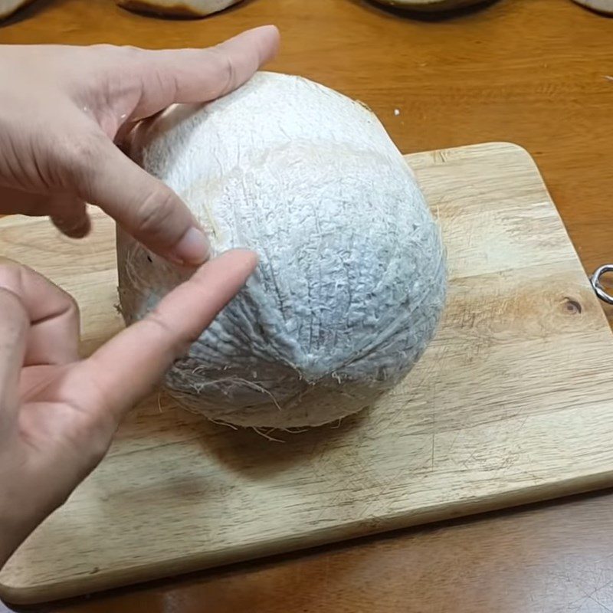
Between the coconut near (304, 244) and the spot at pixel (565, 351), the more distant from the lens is the spot at pixel (565, 351).
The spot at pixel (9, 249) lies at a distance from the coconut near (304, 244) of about 21.0 centimetres.
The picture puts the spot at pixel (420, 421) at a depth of 55.1 centimetres.
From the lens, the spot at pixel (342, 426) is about 55.0 centimetres away.
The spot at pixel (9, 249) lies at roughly 60.3 centimetres from the camera.
